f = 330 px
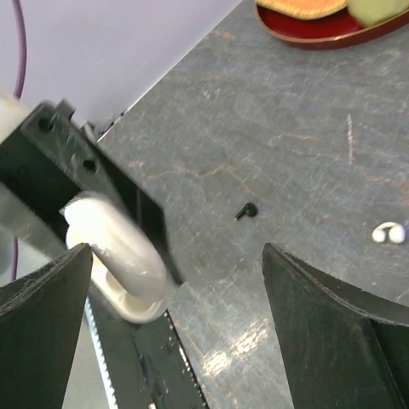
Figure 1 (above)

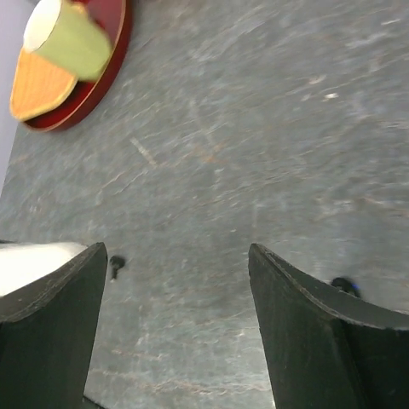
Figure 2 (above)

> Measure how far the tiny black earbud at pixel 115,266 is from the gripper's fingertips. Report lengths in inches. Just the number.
11.0
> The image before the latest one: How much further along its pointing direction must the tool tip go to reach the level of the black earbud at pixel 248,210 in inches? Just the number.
7.4
